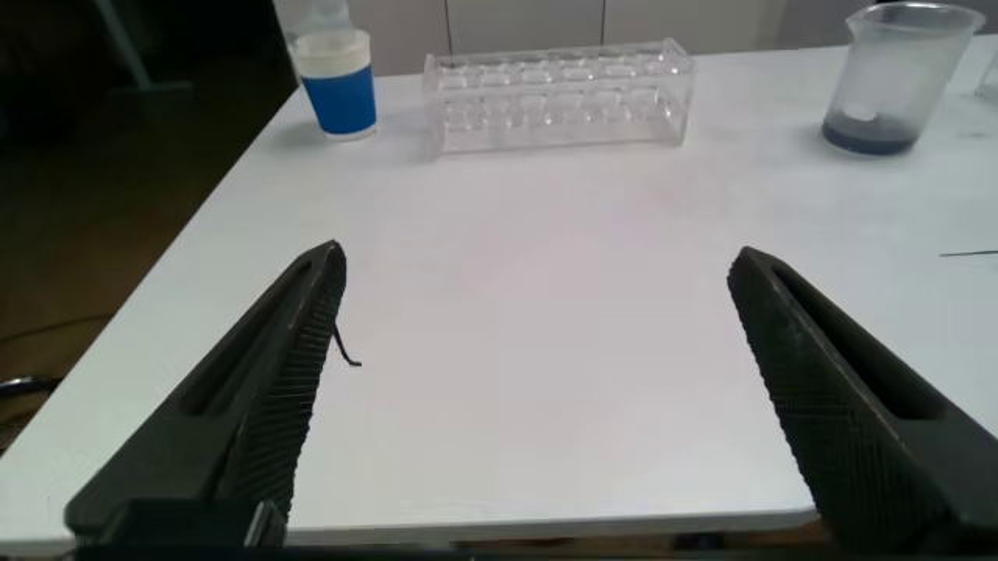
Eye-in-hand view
Check whether the cup at (331, 53) measures more than 1.5 in from side to side. (yes/no)
Yes
how far away is the cup at (331, 53) from the camera in this shot
18.2 in
Give me a length estimate for the cup at (331, 53).
4.0 in
